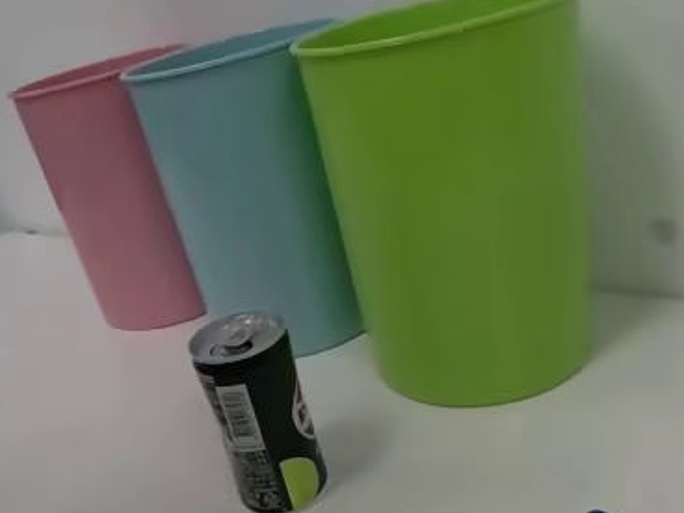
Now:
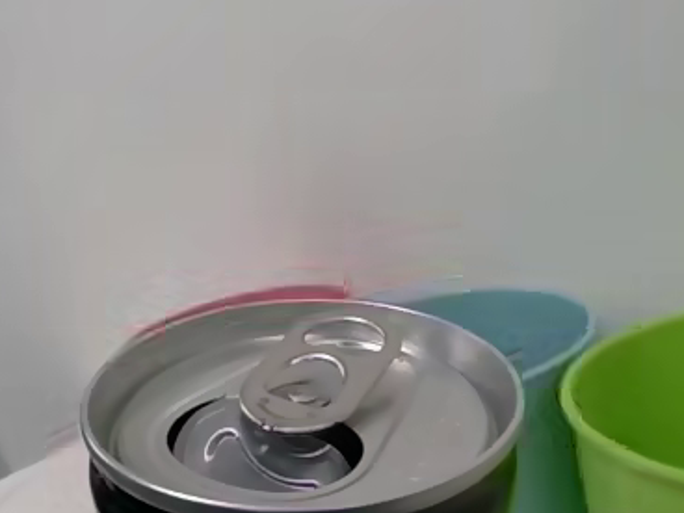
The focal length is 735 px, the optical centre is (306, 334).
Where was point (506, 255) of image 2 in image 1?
out of view
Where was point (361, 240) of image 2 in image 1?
[197, 5]
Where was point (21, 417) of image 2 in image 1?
out of view
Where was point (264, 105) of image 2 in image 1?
out of view
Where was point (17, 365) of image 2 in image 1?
out of view
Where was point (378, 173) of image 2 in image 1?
out of view
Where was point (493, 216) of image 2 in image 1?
out of view
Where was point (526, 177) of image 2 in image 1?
out of view
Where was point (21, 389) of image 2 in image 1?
out of view
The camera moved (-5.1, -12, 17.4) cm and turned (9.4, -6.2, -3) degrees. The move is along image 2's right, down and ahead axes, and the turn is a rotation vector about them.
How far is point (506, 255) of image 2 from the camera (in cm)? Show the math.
In image 1: out of view, so can't triangulate
Depth by eye ≈ 44.1 cm
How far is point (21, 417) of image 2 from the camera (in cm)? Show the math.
In image 1: out of view, so can't triangulate
Depth by eye ≈ 125.0 cm
